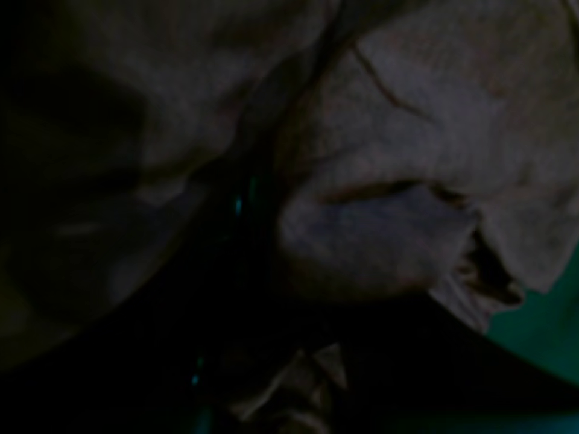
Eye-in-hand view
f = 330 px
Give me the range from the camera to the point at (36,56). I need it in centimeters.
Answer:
8.2 centimeters.
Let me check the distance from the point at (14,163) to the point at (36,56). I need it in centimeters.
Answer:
2.9 centimeters.
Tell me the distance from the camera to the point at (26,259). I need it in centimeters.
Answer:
9.7 centimeters.
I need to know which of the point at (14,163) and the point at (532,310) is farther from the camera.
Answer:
The point at (532,310).
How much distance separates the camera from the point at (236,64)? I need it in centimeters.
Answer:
9.8 centimeters.
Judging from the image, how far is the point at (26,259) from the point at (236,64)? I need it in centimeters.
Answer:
8.6 centimeters.
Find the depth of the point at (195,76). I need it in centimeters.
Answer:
9.4 centimeters.
